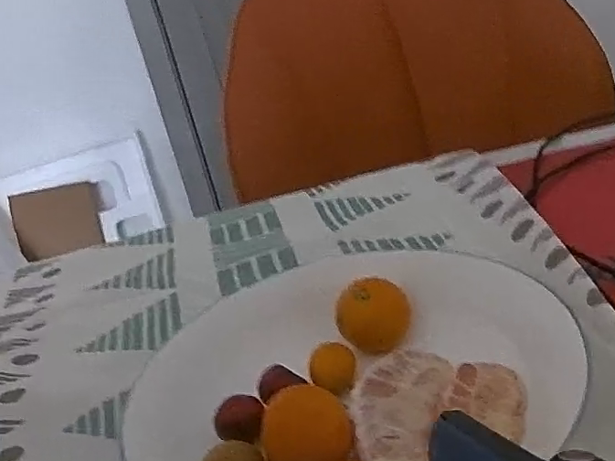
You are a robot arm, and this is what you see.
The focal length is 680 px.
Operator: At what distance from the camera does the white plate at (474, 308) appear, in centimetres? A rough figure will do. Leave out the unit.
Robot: 32
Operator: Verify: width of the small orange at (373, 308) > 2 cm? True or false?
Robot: True.
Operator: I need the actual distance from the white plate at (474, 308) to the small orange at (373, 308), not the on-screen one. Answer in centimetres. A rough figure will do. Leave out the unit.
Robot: 5
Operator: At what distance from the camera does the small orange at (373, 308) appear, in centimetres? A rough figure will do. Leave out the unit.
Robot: 33
